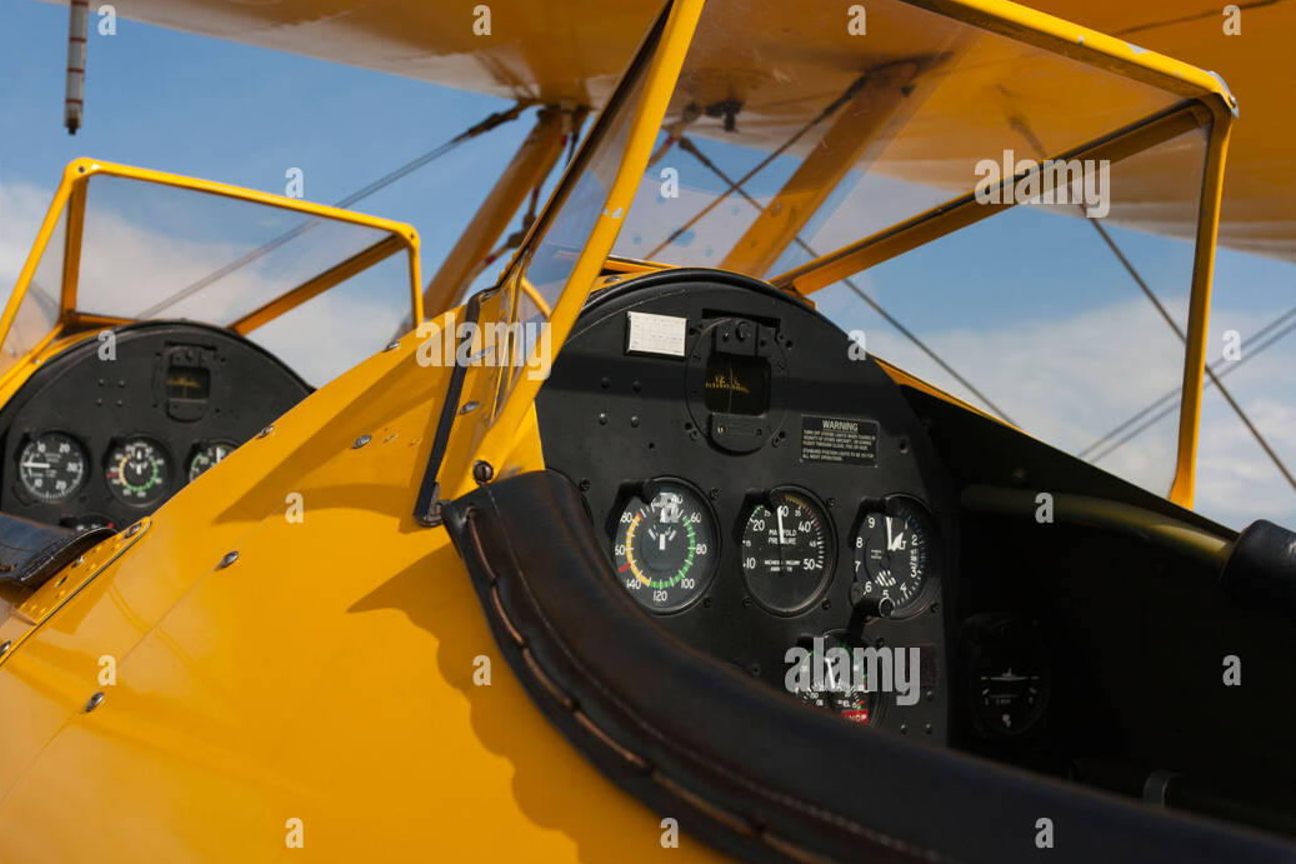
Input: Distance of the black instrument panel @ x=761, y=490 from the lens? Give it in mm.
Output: About 945 mm.
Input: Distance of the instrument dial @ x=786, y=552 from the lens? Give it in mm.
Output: About 951 mm.
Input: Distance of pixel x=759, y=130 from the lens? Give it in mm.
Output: About 950 mm.
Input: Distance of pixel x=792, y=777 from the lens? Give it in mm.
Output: About 551 mm.
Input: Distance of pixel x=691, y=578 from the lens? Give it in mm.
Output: About 903 mm.
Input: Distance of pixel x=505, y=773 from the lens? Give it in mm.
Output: About 621 mm.
